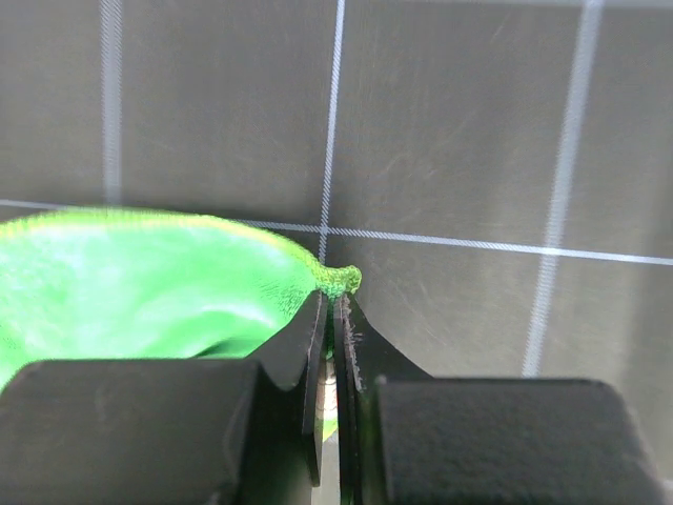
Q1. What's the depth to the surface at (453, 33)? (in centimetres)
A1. The camera is 17.5 cm from the surface at (453, 33).

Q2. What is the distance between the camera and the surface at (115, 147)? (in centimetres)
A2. It's 20.1 cm away.

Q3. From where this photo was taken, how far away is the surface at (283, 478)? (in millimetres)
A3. Roughly 65 mm from the viewpoint.

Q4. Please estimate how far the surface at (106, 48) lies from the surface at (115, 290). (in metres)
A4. About 0.116 m apart.

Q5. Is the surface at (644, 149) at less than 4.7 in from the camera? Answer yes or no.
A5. No.

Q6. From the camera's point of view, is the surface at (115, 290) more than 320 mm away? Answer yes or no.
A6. No.

